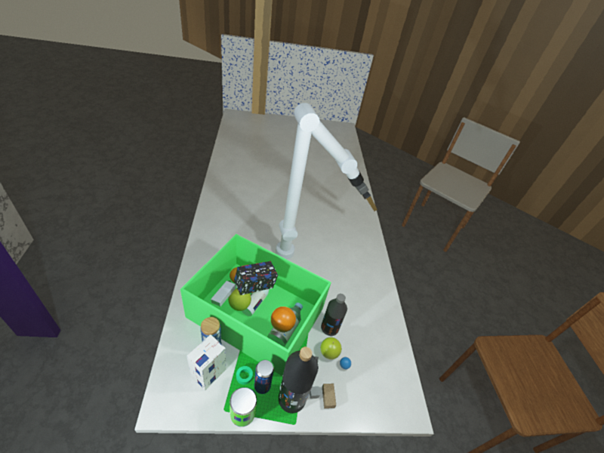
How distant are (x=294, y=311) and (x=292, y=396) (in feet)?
1.027

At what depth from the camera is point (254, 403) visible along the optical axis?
97.4 cm

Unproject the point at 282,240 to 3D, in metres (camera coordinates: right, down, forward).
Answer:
(-0.078, 0.057, 1.444)

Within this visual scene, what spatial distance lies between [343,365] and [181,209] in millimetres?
1997

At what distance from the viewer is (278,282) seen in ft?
4.502

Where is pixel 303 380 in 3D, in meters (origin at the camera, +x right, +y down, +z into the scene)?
(0.003, 0.393, 0.906)

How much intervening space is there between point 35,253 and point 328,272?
200.6cm

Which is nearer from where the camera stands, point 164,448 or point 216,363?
point 216,363

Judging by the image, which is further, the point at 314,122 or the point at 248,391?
the point at 314,122

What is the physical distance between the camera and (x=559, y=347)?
2311 millimetres

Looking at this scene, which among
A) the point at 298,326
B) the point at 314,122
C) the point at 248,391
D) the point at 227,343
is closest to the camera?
the point at 248,391

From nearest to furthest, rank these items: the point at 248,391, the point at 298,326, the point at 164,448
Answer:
the point at 248,391, the point at 298,326, the point at 164,448

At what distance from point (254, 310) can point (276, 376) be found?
23.7 centimetres

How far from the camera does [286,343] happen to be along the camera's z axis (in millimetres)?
1185

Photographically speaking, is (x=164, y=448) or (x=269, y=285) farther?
(x=164, y=448)

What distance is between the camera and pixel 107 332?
78.16 inches

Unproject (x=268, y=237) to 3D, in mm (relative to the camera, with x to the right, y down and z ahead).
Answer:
(-149, 49, 1572)

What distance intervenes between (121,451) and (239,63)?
212.0cm

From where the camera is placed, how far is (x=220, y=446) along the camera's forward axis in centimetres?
167.1

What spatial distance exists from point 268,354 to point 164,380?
32.8 centimetres

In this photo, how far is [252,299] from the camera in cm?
127.3

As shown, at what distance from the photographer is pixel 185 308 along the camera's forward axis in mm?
1200

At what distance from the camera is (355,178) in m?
1.321
